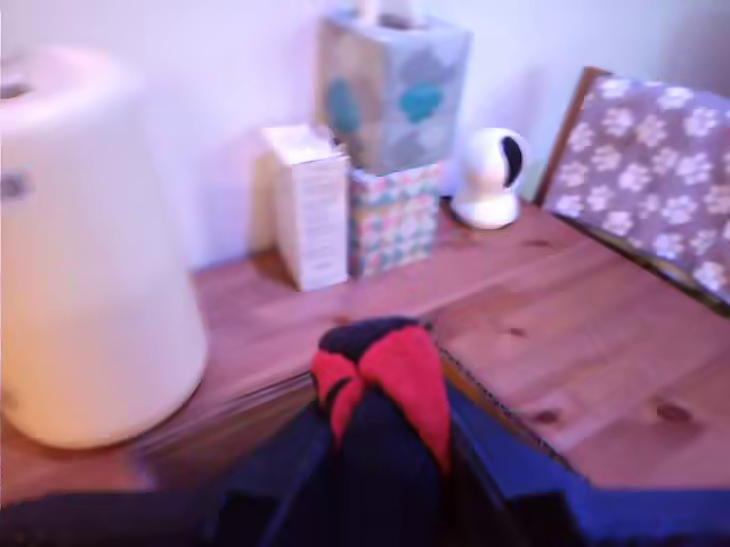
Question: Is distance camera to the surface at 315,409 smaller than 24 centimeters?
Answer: Yes

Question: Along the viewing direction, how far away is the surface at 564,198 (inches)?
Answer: 26.7 inches

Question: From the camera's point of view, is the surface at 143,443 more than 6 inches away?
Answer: Yes

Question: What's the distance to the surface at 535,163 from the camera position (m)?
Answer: 0.745 meters

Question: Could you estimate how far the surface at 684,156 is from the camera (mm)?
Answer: 557 millimeters

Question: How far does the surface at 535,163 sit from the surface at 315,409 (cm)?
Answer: 71.2 centimeters

